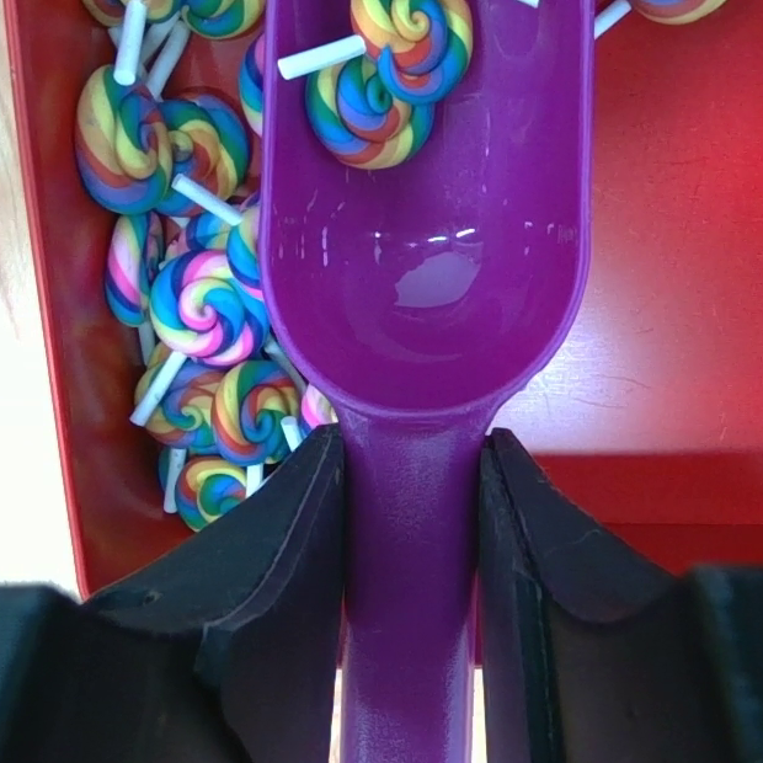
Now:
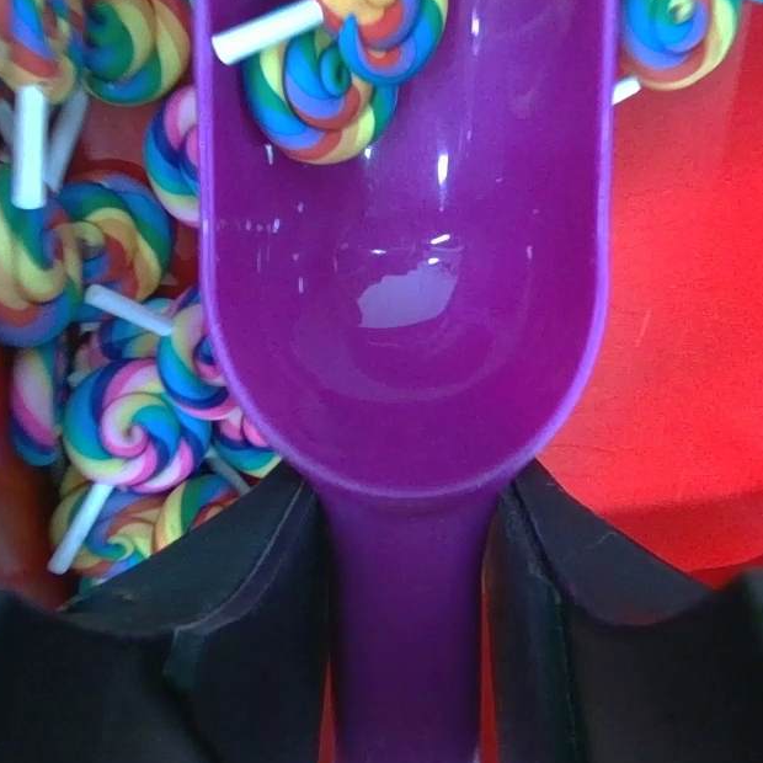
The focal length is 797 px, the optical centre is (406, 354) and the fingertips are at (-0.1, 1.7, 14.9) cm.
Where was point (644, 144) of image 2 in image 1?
[666, 84]
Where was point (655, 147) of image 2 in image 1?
[678, 87]
